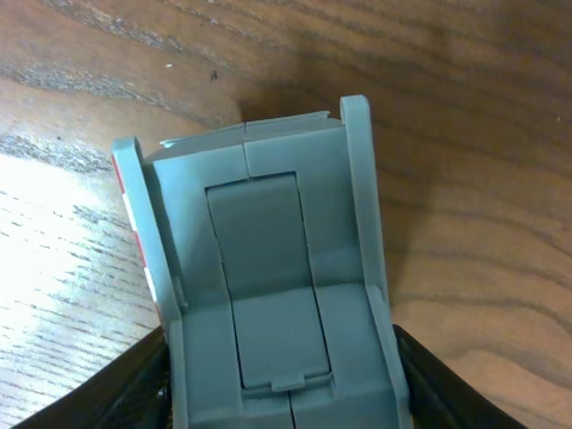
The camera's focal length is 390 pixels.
Q: Camera-to-pixel (26, 227) range in m? Answer in a sentence.
A: In camera coordinates, pixel (26, 227) has a depth of 0.137 meters.
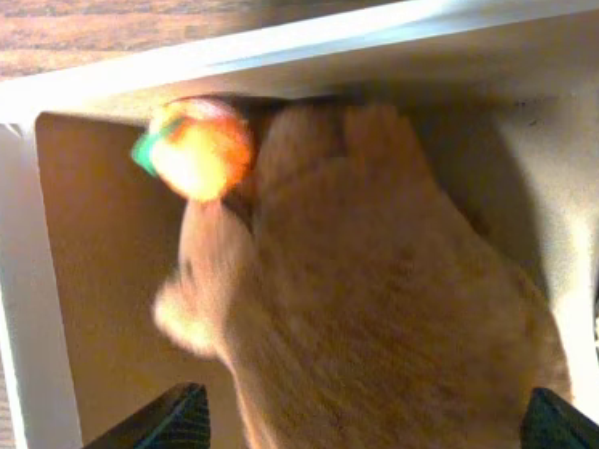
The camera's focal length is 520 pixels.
Q: Camera-to-pixel (506, 153) range in m? Answer in a sentence.
A: In camera coordinates, pixel (506, 153) has a depth of 0.162 meters.
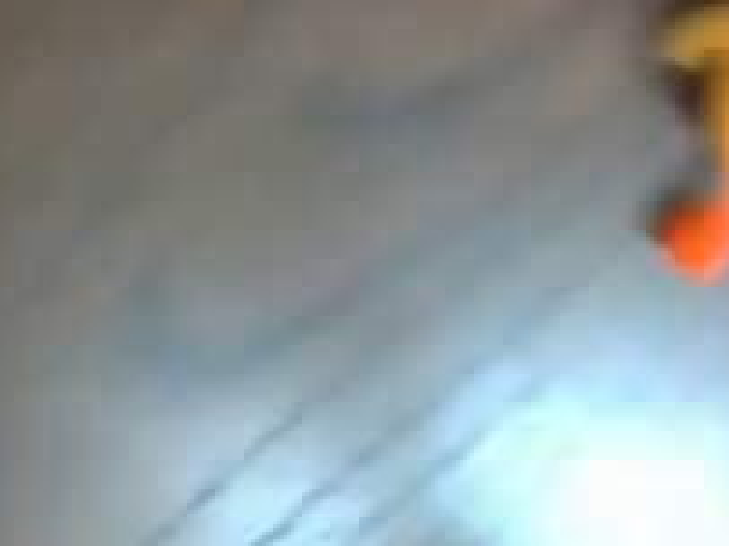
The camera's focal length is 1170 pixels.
Q: Camera-to-pixel (317, 540) range in m? Answer in a sentence.
A: In camera coordinates, pixel (317, 540) has a depth of 0.308 meters.
